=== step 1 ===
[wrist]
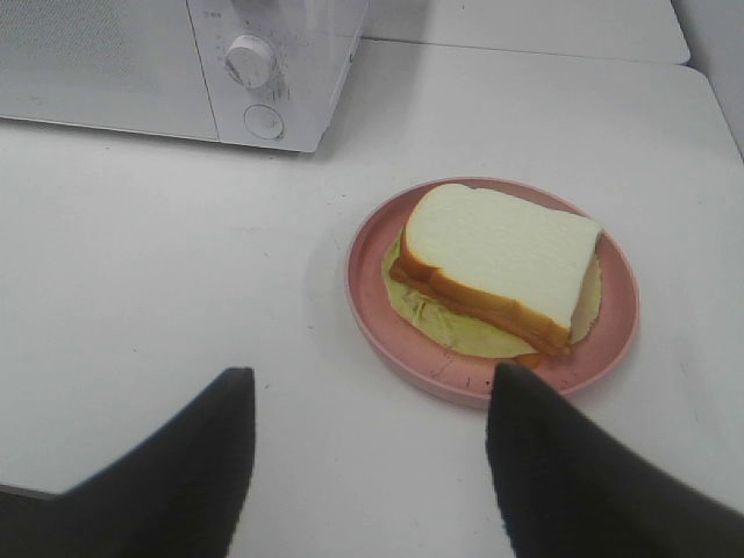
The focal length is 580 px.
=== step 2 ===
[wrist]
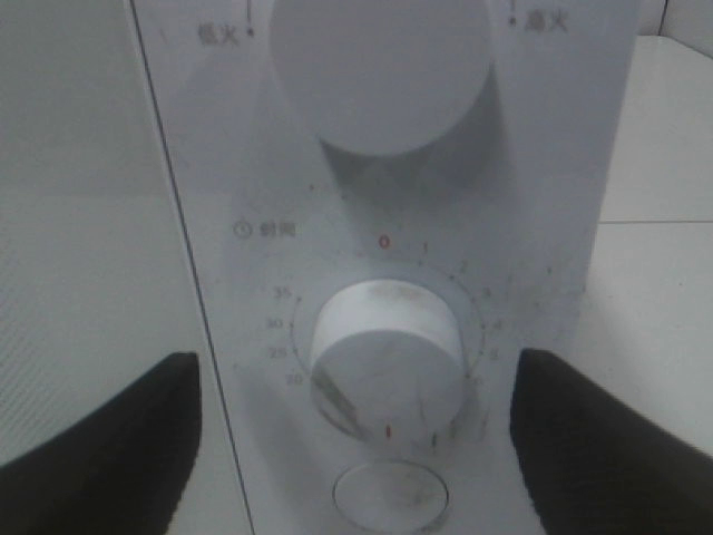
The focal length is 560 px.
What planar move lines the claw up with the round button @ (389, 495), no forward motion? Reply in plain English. Move the gripper 10 millimeters right and 60 millimeters down.
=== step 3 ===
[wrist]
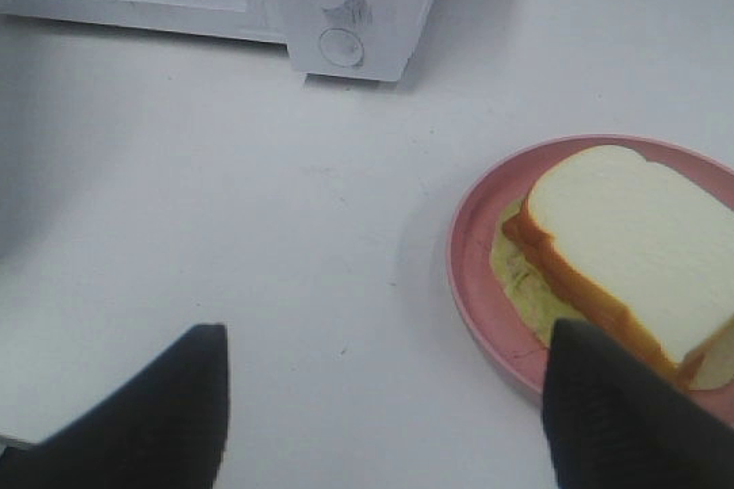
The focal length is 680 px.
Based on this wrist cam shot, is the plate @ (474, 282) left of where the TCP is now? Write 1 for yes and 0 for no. 0
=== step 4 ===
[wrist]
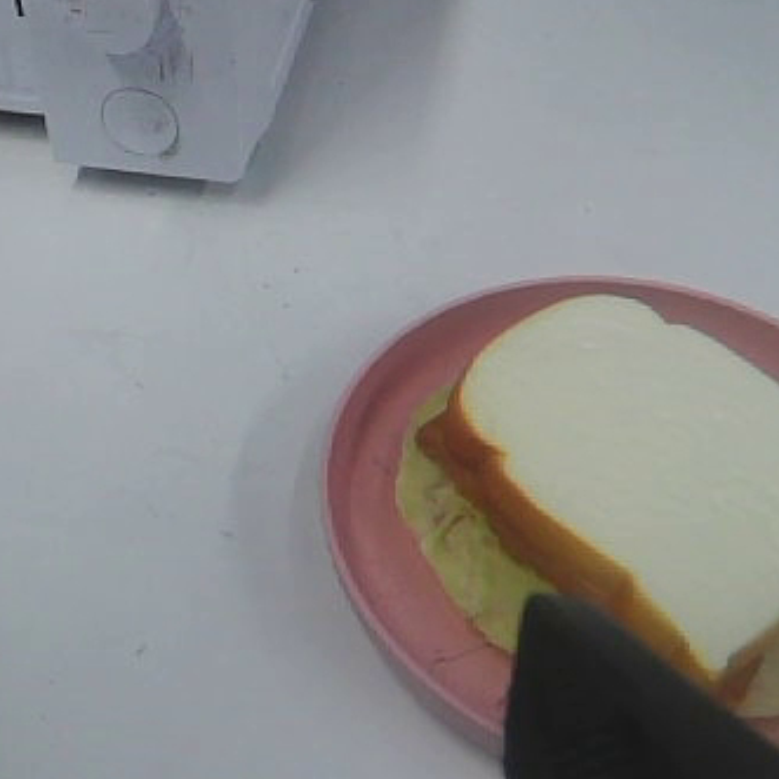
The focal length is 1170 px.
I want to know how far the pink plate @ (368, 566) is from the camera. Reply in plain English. That's 408 millimeters.
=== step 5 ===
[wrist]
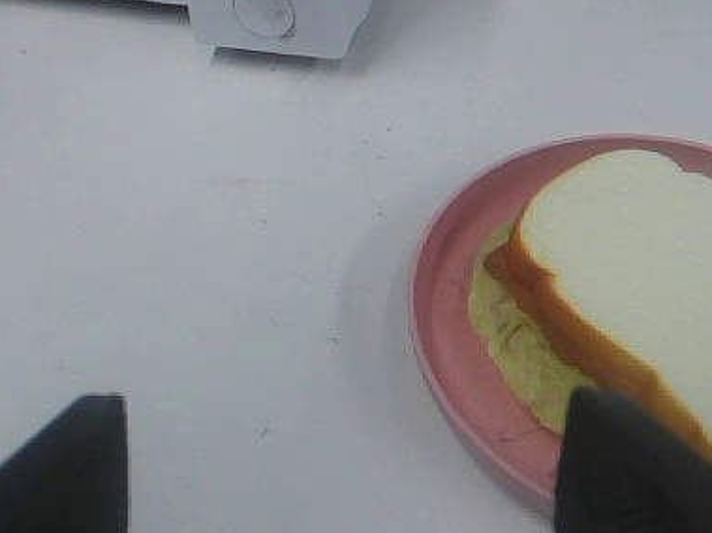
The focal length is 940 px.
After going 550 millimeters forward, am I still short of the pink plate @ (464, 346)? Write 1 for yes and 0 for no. 0
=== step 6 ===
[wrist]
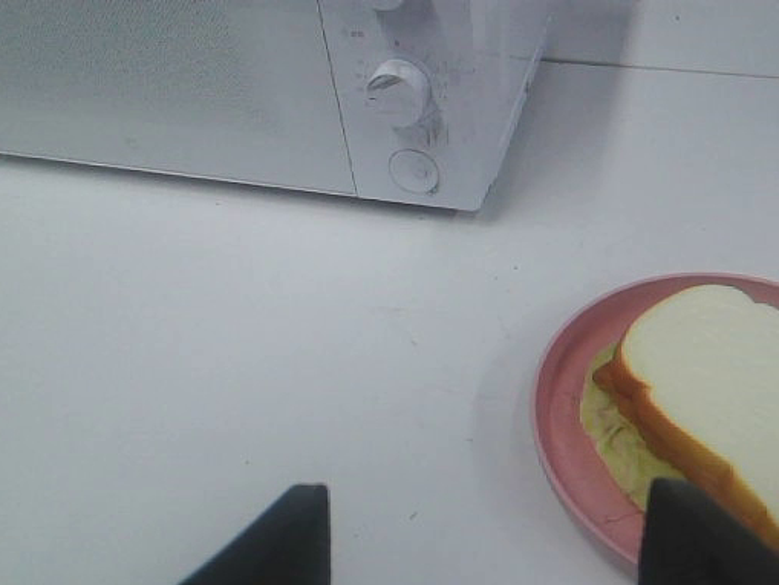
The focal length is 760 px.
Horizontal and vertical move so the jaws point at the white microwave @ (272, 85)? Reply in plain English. Move 130 millimeters left and 49 millimeters up to align with the white microwave @ (272, 85).
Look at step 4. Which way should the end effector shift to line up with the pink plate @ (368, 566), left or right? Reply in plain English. Right for the pink plate @ (368, 566).
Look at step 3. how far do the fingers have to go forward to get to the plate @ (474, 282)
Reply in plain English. 267 millimeters or so.
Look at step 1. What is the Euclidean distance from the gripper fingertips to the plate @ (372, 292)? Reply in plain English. About 305 millimeters straight-line.
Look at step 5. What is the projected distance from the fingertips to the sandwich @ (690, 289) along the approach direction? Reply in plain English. About 236 millimeters, forward only.
